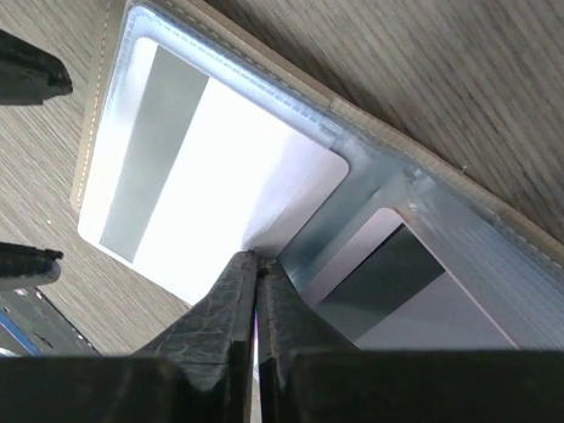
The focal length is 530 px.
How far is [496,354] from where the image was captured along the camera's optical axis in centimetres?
3.5

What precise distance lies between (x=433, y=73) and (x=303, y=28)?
0.03 metres

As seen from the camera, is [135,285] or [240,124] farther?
[135,285]

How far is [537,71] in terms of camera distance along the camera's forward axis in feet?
0.31

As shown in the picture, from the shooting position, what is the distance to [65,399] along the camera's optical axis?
3.2cm

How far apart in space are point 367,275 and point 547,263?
37mm

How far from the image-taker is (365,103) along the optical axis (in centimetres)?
11.3

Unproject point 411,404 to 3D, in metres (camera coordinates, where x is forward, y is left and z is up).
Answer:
(0.033, -0.008, -0.012)

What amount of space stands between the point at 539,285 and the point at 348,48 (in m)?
0.06

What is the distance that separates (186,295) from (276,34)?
0.312 ft

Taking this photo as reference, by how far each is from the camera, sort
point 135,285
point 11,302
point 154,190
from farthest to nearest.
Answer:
point 11,302 → point 135,285 → point 154,190

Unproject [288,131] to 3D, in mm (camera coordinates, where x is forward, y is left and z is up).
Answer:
(115, -1, 17)

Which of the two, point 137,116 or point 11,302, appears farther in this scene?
point 11,302

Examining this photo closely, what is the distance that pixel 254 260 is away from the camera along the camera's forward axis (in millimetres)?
140

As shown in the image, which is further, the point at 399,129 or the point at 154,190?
the point at 154,190

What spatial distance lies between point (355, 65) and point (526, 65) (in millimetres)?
32

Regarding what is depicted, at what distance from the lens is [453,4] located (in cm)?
9.3

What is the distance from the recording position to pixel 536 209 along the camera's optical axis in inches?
4.32

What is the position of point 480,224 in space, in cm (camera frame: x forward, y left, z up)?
(11.2, -4.2, -0.3)

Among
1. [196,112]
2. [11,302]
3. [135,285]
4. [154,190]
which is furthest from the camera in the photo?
[11,302]

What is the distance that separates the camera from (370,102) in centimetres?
11.2

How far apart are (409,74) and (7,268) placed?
0.282 feet

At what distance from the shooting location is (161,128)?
4.98 inches
